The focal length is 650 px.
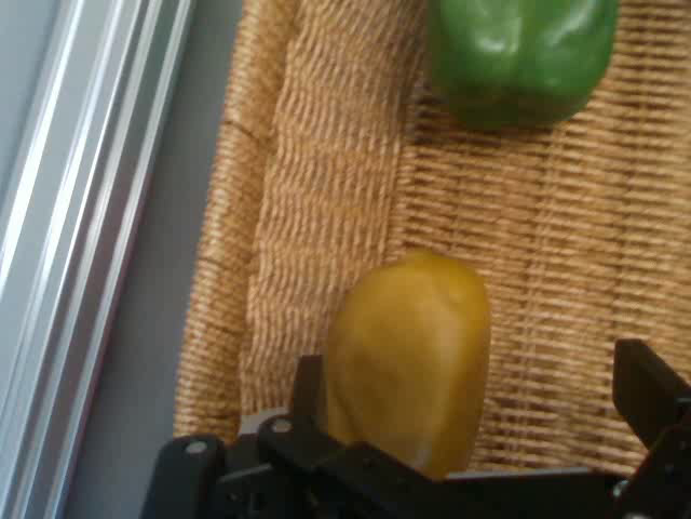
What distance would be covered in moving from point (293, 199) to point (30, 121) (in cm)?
28.6

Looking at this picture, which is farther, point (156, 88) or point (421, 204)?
point (156, 88)

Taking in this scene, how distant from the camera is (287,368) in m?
0.245

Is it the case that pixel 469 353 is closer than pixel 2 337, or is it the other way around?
pixel 469 353

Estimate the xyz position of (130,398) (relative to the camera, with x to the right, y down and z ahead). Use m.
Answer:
(-0.150, 0.097, 0.456)

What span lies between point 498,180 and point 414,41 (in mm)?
67

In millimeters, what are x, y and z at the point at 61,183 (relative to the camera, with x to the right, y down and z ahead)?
(-188, -50, 434)

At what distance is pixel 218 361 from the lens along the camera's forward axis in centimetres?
22.8

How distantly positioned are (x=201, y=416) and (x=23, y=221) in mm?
270

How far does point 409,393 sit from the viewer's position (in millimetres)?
203

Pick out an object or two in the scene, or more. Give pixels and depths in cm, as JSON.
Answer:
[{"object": "green bell pepper", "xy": [517, 54], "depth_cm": 20.7}, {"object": "yellow pepper-like vegetable", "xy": [411, 356], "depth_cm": 20.5}]

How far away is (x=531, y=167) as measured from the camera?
0.819ft

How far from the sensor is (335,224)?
253 millimetres

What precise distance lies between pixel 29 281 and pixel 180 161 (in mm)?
135

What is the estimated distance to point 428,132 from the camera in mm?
262

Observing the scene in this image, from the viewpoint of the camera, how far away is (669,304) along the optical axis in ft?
0.765

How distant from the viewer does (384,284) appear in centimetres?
21.1

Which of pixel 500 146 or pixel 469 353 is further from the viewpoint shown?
pixel 500 146
